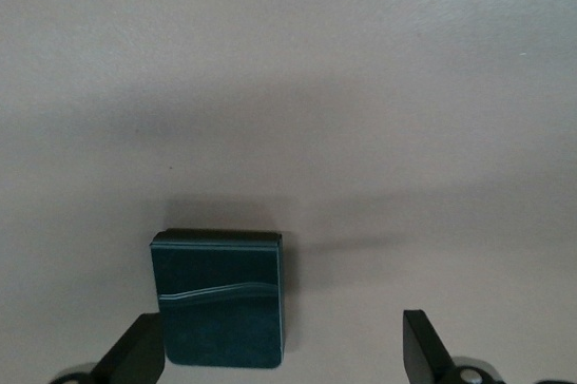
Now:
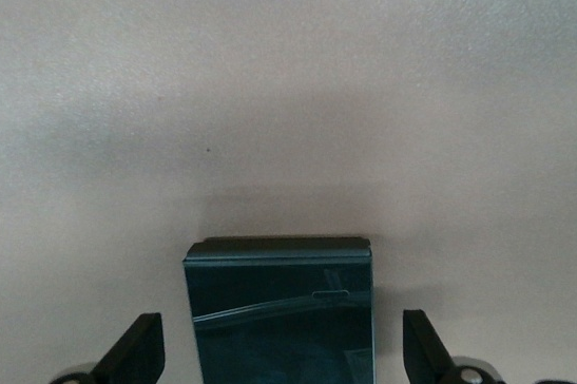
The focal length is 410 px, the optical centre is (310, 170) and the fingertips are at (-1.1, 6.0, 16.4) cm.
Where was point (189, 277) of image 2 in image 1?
[155, 259]
